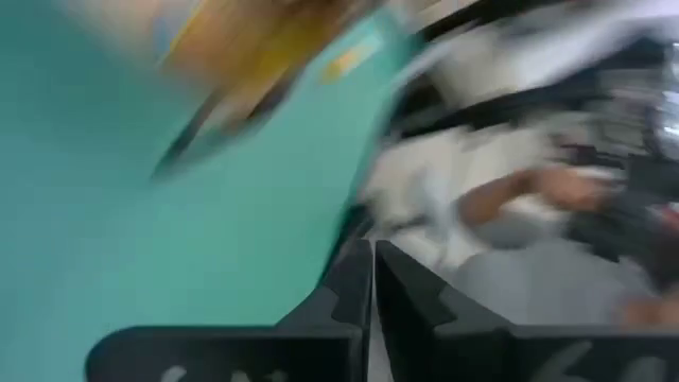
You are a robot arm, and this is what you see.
<question>which one is more distant the spot at pixel (170,271) or the spot at pixel (37,189)</question>
<answer>the spot at pixel (170,271)</answer>
<question>Does the camera see the spot at pixel (30,151) from a shorter distance than the spot at pixel (298,278)? Write 1 for yes and 0 for no.</question>
<answer>1</answer>
<question>How far away from the viewer does the spot at pixel (76,363) sit? In cm, please.</question>
<answer>26 centimeters</answer>
